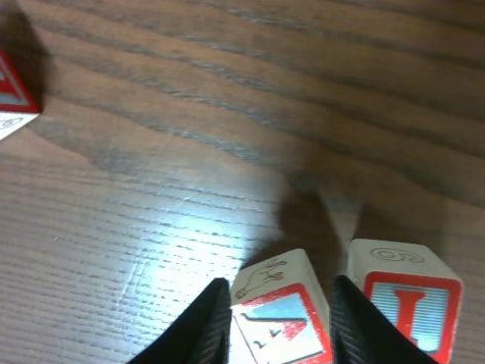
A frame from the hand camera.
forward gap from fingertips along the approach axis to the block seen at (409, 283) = 0.5 centimetres
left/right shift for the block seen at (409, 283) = right by 4.0 centimetres
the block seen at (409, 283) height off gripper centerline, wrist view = up by 0.3 centimetres
